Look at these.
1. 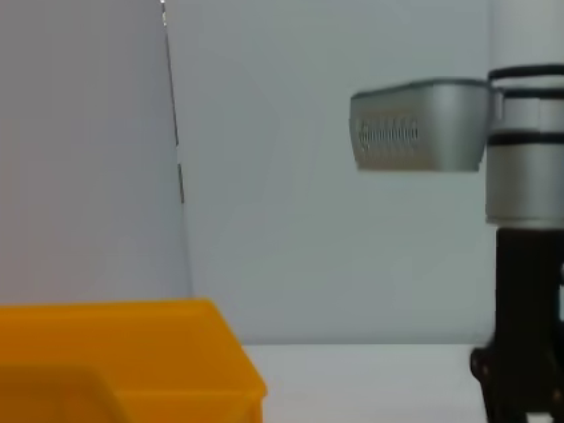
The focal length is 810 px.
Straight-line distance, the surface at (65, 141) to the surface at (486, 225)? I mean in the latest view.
approx. 15.9 inches
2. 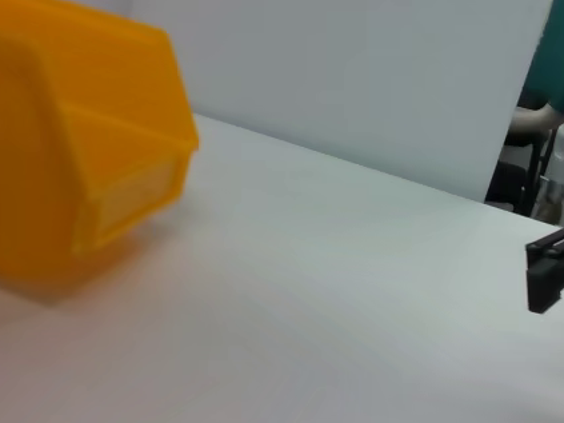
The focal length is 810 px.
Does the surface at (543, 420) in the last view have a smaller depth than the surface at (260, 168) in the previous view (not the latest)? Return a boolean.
true
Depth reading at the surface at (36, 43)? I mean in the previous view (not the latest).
approx. 26.6 inches
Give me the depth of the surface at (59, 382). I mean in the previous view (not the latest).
approx. 16.6 inches
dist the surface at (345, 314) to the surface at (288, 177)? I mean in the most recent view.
approx. 9.8 inches
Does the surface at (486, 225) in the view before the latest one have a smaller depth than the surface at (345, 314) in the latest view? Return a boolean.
false
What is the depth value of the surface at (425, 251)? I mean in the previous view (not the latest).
approx. 32.3 inches
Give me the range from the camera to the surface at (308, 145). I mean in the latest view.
approx. 32.3 inches
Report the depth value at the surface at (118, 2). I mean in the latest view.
approx. 31.7 inches
